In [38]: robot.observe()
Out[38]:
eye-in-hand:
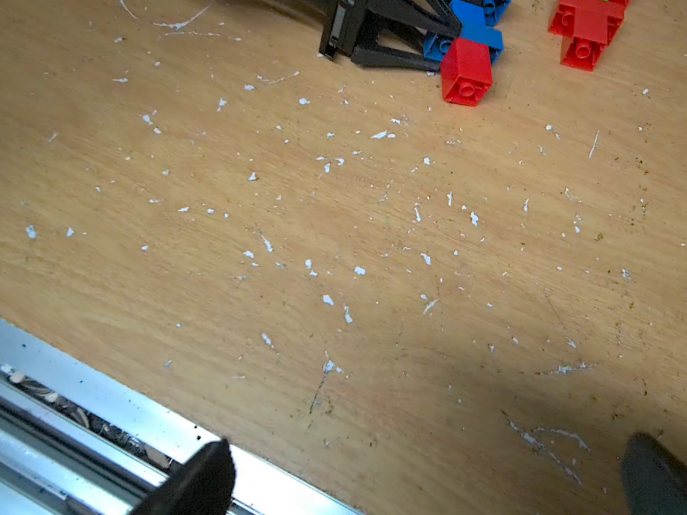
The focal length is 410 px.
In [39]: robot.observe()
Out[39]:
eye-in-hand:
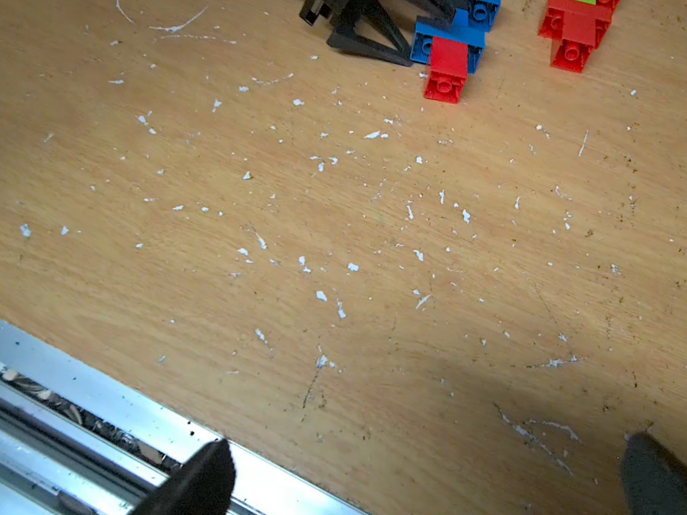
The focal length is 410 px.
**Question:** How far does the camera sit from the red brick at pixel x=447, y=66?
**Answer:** Estimated at 0.327 meters.

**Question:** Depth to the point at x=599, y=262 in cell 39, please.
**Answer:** About 0.284 meters.

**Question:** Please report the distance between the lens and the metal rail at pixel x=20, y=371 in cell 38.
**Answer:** I'd estimate 0.316 meters.

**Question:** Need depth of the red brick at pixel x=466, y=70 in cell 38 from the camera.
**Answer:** Roughly 0.317 meters from the viewpoint.

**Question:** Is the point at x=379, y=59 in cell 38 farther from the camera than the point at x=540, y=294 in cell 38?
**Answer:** Yep.

